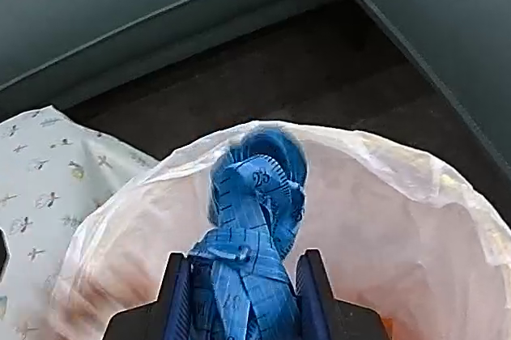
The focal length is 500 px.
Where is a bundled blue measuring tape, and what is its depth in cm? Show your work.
Position in the image: (246, 330)
Opposite edges: (190, 272), (287, 277)
Size in the image = sqrt((287 - 190)^2 + (277 - 272)^2) = 97 px
True size: about 2.2 cm
Distance from the camera = focal length * true size / size in the image = 500 * 2.2 / 97 = 11.3 cm
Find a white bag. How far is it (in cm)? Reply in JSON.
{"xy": [408, 239], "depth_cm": 32.1}
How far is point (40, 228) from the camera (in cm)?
36.3
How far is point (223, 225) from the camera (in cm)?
12.1
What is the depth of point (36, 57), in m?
0.812
